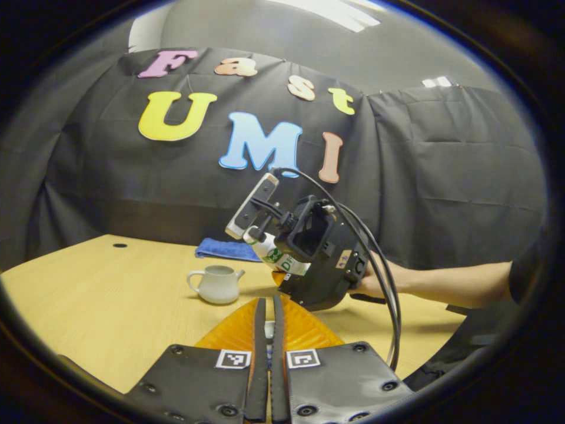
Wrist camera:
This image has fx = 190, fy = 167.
Weighing the point at x=332, y=164 against the point at x=170, y=165 for camera distance, the nearer is the point at x=170, y=165.
Given the point at x=189, y=236 and the point at x=319, y=106, the farther one from the lens is the point at x=319, y=106.
Taking depth into account, the point at x=189, y=236 and the point at x=238, y=158 are 0.45 metres apart.
The point at x=361, y=98 has a depth from the camera of 1.13 metres.
The point at x=172, y=161 sits 0.68 metres from the camera.
Along the camera's viewing axis, the point at x=238, y=158 is 0.79 metres out.
